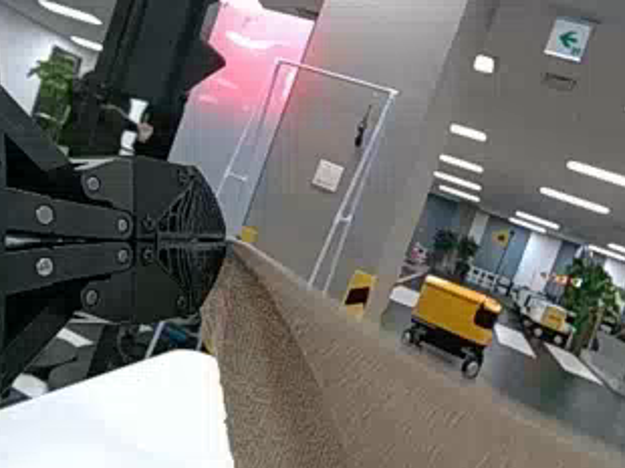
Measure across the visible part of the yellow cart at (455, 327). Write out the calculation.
Actual size ≈ 72.3 cm
Edges: (413, 310), (490, 341)
Size in the image = √((490 − 413)² + (341 − 310)²) = 83 px
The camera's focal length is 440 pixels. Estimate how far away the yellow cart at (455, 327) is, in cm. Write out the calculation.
Depth = focal length × actual size / size in the image = 440 × 72.3 / 83 = 383.3 cm
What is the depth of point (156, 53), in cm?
155.9
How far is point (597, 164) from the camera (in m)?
5.525
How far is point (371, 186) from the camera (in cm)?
201.2
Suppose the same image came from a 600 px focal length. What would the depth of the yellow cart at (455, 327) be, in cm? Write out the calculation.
Depth = focal length × actual size / size in the image = 600 × 72.3 / 83 = 522.7 cm
